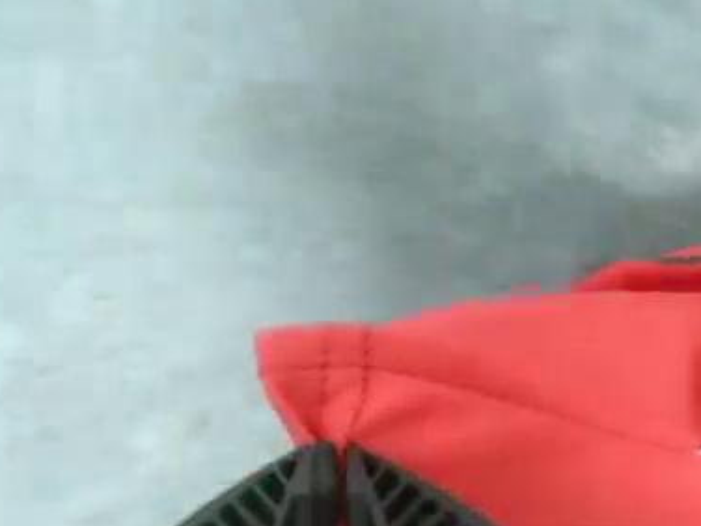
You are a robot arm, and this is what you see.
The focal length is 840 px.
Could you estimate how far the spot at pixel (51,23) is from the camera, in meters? 0.323m
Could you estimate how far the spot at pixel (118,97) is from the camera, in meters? 0.313m
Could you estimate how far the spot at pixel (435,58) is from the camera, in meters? 0.285m
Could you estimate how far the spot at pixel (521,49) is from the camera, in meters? 0.277m
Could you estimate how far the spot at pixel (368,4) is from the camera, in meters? 0.292m
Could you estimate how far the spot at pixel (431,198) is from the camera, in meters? 0.280m
